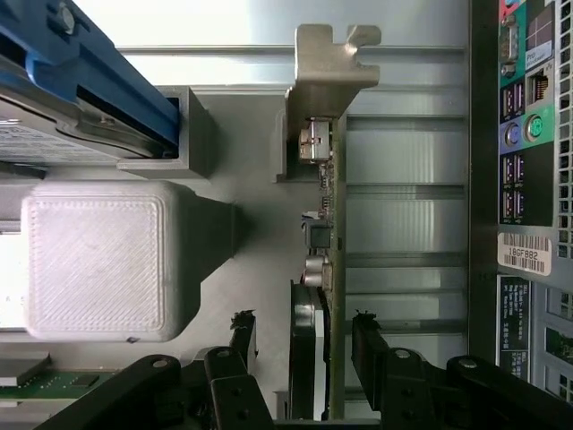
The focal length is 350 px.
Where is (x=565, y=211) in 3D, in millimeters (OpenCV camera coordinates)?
(116, -3, 145)

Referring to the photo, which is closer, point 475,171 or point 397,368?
point 397,368

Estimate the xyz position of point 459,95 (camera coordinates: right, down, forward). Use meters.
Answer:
(0.103, -0.073, 0.206)

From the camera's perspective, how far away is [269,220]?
0.20 meters

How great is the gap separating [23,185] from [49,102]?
0.15 meters

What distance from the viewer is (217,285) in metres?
0.20

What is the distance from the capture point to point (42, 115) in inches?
3.64

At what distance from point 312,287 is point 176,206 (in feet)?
0.30

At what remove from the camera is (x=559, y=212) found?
0.484 ft

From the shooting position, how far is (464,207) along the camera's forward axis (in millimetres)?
204

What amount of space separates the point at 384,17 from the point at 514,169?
113 millimetres

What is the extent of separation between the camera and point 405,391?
0.276 ft

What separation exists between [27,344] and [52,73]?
0.19m

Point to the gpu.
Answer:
(321, 205)

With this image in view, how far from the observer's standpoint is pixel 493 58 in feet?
0.61

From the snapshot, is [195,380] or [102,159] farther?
[102,159]

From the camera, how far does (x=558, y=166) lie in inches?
5.82

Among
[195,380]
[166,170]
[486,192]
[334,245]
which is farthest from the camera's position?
[486,192]
